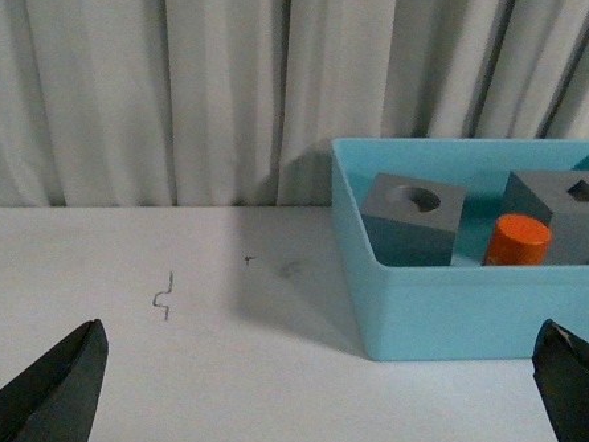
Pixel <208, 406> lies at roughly 395 millimetres from the camera.
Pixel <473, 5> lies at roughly 525 millimetres from the camera.
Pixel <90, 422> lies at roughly 92 millimetres from the camera.
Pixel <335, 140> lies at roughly 567 millimetres from the camera.
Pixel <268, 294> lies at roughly 507 millimetres from the camera.
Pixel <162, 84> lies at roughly 539 millimetres from the camera.
